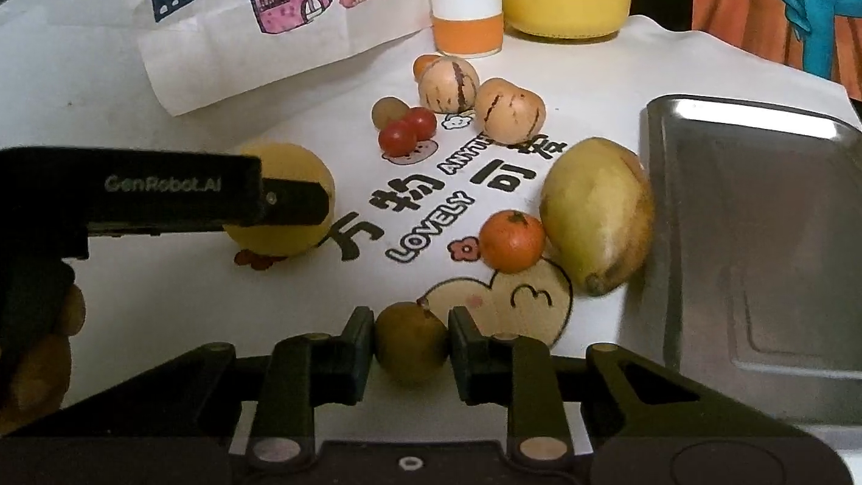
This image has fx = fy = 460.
Input: If the orange-and-white cup were nudged slightly rightward in the image, would it get farther sideways from the mango?
Output: no
Input: To blur out the mango for privacy, which half of the image can stay sharp, right or left?
Output: left
Input: Sweeping upward from the bottom border of the picture, would the kiwi be reached after the small brown round fruit at (412, 348)?
Output: yes
Input: Cropping slivers off the image's upper edge, which object is lost sooner, the orange-and-white cup or the small brown round fruit at (412, 348)?
Output: the orange-and-white cup
